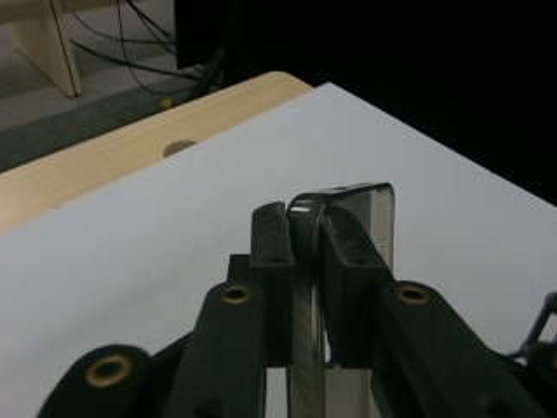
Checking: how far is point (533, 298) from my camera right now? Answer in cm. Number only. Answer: 33.3
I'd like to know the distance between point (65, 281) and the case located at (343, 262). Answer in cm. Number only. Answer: 27.4
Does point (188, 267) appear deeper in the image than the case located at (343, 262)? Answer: yes
